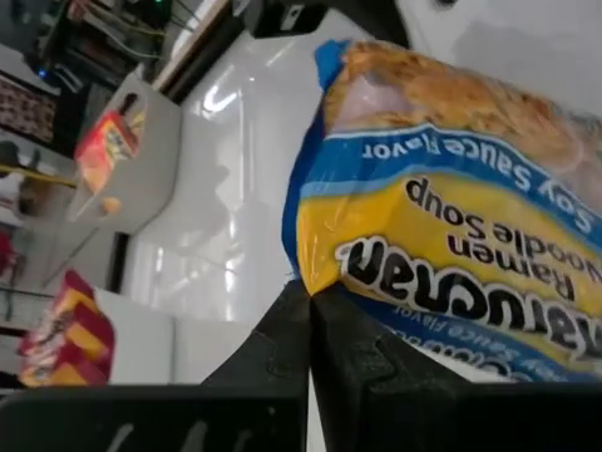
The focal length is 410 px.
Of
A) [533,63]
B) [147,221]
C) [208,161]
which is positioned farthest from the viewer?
[147,221]

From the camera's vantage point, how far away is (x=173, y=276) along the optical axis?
431mm

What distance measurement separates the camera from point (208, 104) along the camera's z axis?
51.9 centimetres

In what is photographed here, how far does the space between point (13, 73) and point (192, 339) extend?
6.199 m

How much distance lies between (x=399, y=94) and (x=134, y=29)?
4.699m

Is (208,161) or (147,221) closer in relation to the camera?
(208,161)

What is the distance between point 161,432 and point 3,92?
21.338 ft

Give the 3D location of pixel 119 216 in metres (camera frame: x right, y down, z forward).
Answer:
(-0.236, -0.012, 0.514)

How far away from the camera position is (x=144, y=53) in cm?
410.1

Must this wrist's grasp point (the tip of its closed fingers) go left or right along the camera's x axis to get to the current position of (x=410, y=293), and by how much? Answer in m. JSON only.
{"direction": "right", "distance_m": 0.023}

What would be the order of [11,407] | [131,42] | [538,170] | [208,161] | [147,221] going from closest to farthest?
[11,407] → [538,170] → [208,161] → [147,221] → [131,42]

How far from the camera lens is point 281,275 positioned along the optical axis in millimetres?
300

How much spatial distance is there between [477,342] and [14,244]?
6.619 m

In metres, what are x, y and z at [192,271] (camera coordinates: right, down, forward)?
(-0.110, 0.046, 0.404)

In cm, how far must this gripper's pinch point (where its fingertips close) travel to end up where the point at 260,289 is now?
20.9

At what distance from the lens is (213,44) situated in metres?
0.543

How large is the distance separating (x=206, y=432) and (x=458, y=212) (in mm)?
97

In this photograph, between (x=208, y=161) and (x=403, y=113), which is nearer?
(x=403, y=113)

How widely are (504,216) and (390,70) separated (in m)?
0.057

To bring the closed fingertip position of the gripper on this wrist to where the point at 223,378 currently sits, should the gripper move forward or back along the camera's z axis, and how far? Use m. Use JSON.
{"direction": "back", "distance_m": 0.053}

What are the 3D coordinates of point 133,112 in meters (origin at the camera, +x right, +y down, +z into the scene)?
(-0.232, -0.157, 0.549)

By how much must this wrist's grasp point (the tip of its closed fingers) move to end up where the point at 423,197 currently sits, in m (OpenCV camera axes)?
(0.029, -0.028, 0.002)

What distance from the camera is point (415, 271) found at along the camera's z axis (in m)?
0.103

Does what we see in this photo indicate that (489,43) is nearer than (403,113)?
No

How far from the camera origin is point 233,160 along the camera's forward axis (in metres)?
0.419

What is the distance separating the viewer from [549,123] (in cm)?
14.9

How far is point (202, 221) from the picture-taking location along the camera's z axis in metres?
0.424
